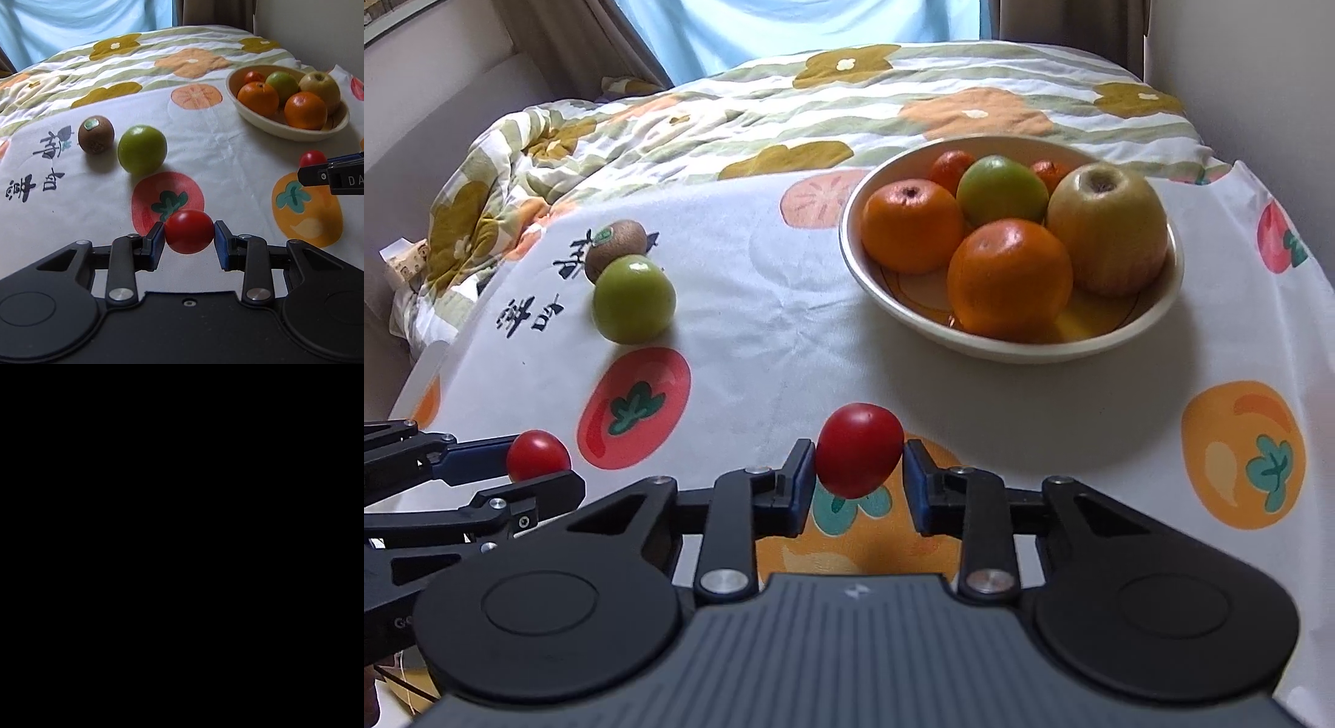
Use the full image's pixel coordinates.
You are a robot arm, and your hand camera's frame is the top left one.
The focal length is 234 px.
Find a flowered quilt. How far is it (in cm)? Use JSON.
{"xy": [37, 83], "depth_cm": 82.5}
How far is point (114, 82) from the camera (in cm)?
75.2
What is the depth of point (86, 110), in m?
0.355
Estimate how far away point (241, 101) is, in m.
0.295
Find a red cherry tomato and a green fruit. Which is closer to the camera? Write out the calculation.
Red cherry tomato: at (189, 231), depth ≈ 13.6 cm
Green fruit: at (142, 150), depth ≈ 23.4 cm
Compare the depths: 13.6 < 23.4
Closer: red cherry tomato
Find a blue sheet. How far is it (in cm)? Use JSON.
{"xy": [78, 11], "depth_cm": 109.2}
